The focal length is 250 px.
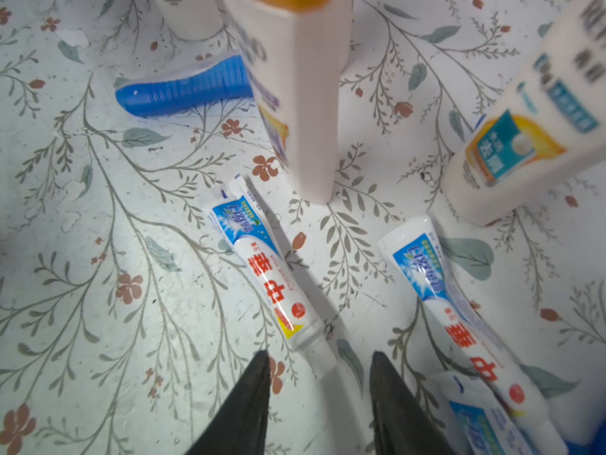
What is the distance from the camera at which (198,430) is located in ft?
0.407

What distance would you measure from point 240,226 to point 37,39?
0.747 ft

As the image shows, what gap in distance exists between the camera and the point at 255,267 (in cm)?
12.3

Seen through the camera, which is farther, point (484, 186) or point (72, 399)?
point (72, 399)

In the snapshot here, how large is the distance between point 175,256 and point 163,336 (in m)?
0.039

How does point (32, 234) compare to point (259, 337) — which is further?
point (32, 234)

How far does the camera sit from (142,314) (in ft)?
0.463

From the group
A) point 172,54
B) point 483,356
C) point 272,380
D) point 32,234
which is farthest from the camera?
point 172,54

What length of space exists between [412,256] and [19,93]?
28.2 centimetres

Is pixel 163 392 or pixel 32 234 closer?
pixel 163 392

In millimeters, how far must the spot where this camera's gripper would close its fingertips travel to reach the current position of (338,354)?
33

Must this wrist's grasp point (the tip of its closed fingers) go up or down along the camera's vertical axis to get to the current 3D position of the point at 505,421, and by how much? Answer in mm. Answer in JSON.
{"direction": "down", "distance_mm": 18}

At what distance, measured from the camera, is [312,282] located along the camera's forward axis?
136 mm

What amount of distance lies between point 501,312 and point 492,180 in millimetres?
65

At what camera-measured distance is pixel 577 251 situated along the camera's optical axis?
0.124m

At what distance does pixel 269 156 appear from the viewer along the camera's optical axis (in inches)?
6.24

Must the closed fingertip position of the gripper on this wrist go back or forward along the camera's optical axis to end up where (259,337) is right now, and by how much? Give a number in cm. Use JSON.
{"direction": "forward", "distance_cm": 3.6}

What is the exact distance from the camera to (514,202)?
103mm

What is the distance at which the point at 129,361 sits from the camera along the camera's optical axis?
136mm

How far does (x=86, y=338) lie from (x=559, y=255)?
25.1cm

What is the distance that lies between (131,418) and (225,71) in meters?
0.181

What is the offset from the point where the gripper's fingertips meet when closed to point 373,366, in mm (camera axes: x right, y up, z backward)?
(18, 3, 6)

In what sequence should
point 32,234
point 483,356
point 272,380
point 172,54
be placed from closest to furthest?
point 483,356, point 272,380, point 32,234, point 172,54

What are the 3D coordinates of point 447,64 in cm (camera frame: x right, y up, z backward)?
(9.8, 10.3, -16.3)

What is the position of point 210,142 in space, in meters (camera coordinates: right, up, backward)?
(-0.058, 0.051, -0.166)

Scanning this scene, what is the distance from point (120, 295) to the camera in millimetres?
145

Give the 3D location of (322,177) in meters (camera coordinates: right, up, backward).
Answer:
(0.010, 0.022, -0.118)
